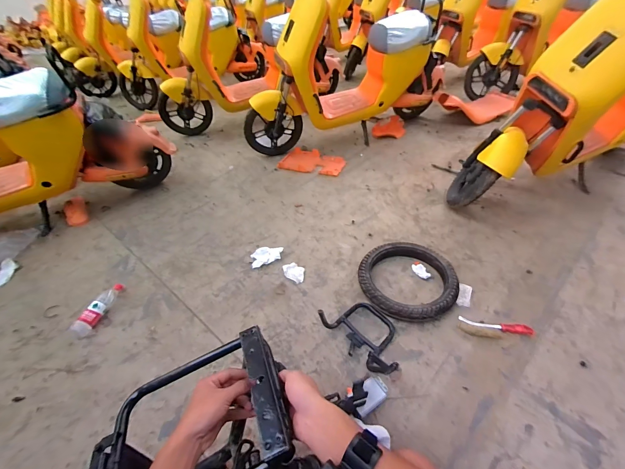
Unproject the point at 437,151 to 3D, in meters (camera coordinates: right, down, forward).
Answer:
(0.785, -0.521, 1.833)

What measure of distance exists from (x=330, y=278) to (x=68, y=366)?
90.6cm

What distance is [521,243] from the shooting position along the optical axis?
4.062 ft

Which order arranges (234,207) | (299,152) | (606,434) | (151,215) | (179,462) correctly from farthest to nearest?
(299,152), (234,207), (151,215), (606,434), (179,462)

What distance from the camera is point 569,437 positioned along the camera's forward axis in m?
0.76

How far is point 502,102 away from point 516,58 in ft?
1.03

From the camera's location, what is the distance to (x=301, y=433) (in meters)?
0.39

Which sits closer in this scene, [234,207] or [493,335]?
[493,335]

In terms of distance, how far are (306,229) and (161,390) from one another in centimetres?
82.2

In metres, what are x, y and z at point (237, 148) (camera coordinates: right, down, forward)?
(-0.521, -0.594, 2.028)

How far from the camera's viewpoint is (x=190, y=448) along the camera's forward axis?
14.83 inches

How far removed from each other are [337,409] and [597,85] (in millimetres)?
1277

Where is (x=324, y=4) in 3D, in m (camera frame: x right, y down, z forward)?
(0.056, -1.042, 1.326)

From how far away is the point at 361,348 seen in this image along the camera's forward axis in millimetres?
959

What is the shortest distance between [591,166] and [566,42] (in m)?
0.89

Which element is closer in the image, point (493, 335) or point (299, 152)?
point (493, 335)

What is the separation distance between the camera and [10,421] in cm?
77.4

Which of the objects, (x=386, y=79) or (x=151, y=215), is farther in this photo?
(x=386, y=79)

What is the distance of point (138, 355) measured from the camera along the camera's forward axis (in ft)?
3.03

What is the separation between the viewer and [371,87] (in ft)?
5.95

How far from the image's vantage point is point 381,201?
4.968ft

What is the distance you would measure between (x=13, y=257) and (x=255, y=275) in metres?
0.91

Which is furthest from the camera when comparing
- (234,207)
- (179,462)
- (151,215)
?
(234,207)
